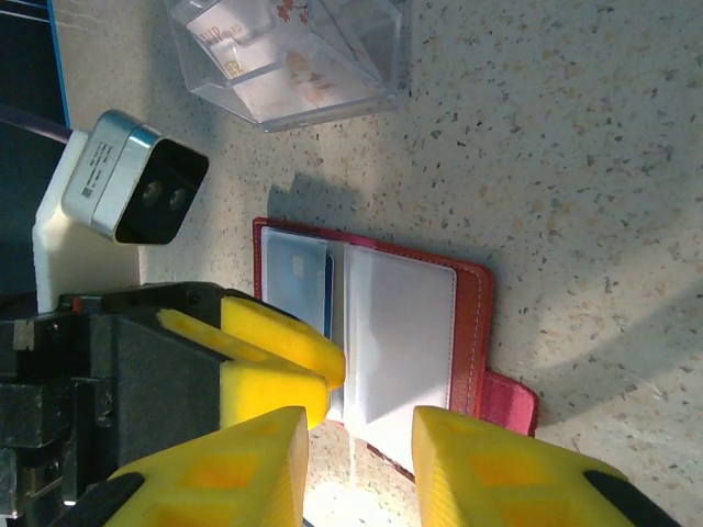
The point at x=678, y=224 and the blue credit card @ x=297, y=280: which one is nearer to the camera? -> The point at x=678, y=224
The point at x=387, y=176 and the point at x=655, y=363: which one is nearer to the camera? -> The point at x=655, y=363
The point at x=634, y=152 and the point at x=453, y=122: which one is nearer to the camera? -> The point at x=634, y=152
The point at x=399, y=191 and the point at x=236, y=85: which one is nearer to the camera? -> The point at x=399, y=191
